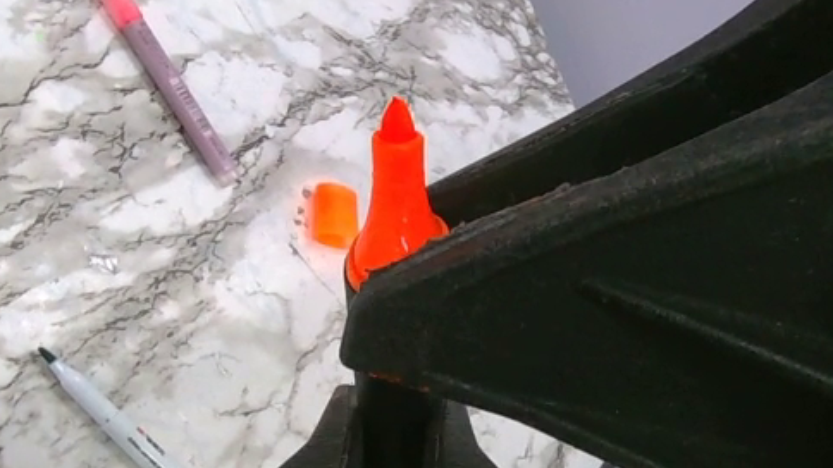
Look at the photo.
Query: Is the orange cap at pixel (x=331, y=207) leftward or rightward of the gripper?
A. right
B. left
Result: B
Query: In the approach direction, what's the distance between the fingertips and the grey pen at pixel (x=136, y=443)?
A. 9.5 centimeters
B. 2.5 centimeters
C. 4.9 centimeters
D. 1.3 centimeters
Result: C
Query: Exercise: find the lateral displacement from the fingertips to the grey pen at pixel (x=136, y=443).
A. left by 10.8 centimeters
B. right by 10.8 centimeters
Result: A
